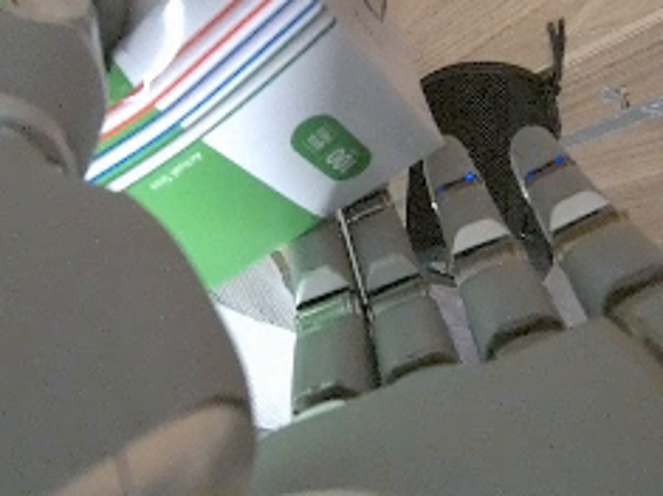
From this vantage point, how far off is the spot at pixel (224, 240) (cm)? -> 14.8 cm.
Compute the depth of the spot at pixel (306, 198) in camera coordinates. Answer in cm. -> Roughly 14.3 cm from the viewpoint.
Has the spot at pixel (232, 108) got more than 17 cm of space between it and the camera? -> No.
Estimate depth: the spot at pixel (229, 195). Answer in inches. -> 5.4 in, roughly.
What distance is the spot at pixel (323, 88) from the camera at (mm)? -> Roughly 119 mm from the viewpoint.
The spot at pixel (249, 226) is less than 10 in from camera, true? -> Yes.
